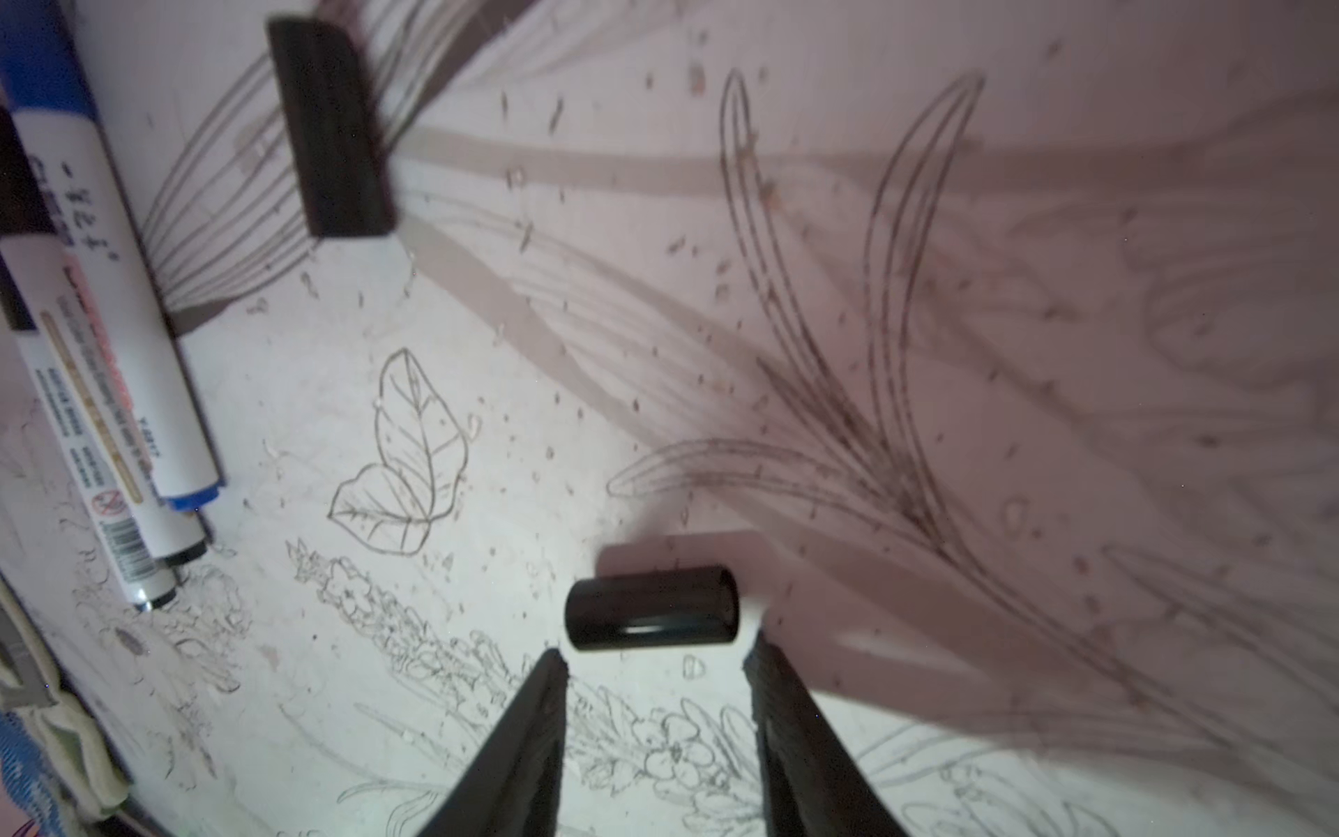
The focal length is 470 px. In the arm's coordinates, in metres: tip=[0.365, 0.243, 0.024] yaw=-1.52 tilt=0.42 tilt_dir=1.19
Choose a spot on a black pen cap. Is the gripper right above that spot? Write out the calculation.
Black pen cap: at (653, 607)
Going straight down, the gripper lands at: (672, 634)
Error right in the picture ≈ -0.001 m
Error up in the picture ≈ 0.013 m
Picture right, in the arm's axes = (cos(yaw), sin(yaw)) = (cos(-1.52), sin(-1.52)) = (0.051, -0.999)
Picture up, in the arm's axes = (-sin(yaw), cos(yaw)) = (0.999, 0.051)
Move = error right × picture right + error up × picture up = -0.001 × (0.051, -0.999) + 0.013 × (0.999, 0.051) = (0.013, 0.002) m
Goal = tip + move = (0.365, 0.243) + (0.013, 0.002) = (0.378, 0.245) m
Distance to move = √(0.013² + 0.002²) = 0.013 m
Lined up (within 0.02 m)? 0.013 < 0.02, so yes
